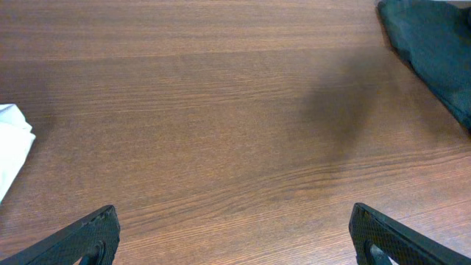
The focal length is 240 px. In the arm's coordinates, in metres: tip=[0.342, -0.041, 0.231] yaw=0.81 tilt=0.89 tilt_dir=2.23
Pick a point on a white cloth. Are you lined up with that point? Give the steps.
White cloth: pixel (17, 137)
Going straight down, the gripper lands at: (201, 232)
Gap right in the picture ≈ -0.225 m
Gap up in the picture ≈ 0.100 m
Picture right, in the arm's axes = (cos(yaw), sin(yaw)) = (cos(0.81), sin(0.81)) = (0.689, 0.724)
Picture up, in the arm's axes = (-sin(yaw), cos(yaw)) = (-0.724, 0.689)
Move = gap right · picture right + gap up · picture up = -0.225 · (0.689, 0.724) + 0.100 · (-0.724, 0.689) = (-0.227, -0.094) m
Goal = tip + move = (0.342, -0.041) + (-0.227, -0.094) = (0.115, -0.135) m
Length of the move = √((-0.227)² + (-0.094)²) = 0.246 m
Lined up (within 0.02 m)? 0.246 ≥ 0.02, so no
